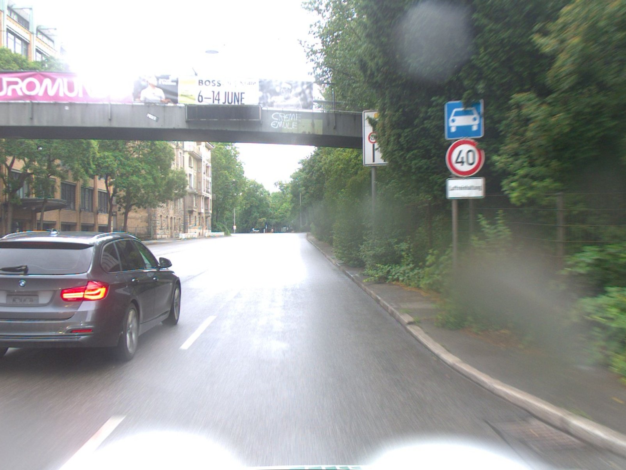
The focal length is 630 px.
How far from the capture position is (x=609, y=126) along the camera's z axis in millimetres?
8358

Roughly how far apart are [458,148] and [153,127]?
520 inches

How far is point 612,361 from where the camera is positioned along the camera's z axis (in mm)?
6888

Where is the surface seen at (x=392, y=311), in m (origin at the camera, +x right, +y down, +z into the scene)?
(1.49, 1.36, 11.92)

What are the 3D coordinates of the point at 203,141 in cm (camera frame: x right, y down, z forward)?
(-407, -333, 2350)

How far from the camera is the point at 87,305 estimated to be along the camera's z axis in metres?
6.09

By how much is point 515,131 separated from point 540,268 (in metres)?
2.46

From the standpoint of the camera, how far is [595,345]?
24.1ft

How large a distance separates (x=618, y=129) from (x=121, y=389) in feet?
24.0

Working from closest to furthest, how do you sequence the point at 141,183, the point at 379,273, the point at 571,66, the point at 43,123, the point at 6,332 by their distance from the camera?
the point at 6,332 < the point at 571,66 < the point at 379,273 < the point at 43,123 < the point at 141,183

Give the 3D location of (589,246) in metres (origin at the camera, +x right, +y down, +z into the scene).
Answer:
(4.11, 0.16, 9.45)

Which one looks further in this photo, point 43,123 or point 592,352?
point 43,123

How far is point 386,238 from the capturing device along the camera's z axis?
17492mm

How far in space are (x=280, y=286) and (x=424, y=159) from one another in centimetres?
623

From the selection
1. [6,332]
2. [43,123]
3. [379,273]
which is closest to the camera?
[6,332]

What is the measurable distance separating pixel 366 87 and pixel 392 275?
5462 mm

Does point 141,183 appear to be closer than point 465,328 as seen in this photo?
No

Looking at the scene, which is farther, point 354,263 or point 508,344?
point 354,263

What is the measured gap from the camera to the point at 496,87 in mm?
10430

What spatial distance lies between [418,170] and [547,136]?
3245 millimetres

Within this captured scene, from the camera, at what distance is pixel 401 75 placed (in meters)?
11.4

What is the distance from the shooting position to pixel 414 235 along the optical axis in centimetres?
1573

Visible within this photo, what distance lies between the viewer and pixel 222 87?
21.2 metres
